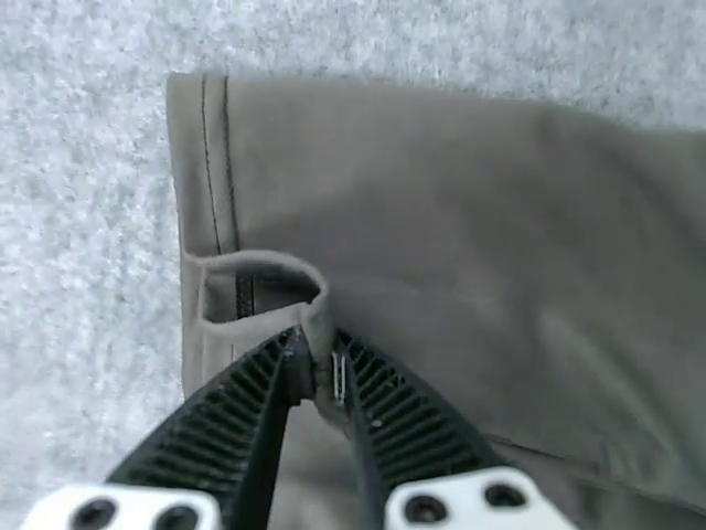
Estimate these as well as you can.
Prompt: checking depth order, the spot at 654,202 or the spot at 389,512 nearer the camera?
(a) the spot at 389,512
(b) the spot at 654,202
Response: a

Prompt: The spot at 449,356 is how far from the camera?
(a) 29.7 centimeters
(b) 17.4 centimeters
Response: b

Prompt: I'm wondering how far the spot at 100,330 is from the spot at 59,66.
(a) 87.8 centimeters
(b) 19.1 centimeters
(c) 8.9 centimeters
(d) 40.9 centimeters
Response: c

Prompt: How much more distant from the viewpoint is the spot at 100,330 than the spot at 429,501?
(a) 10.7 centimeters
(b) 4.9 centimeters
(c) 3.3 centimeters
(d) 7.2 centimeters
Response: a

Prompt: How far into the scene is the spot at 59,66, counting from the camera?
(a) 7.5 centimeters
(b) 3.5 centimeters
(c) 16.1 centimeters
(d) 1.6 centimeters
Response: c

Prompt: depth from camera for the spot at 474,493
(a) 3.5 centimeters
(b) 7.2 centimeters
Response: b

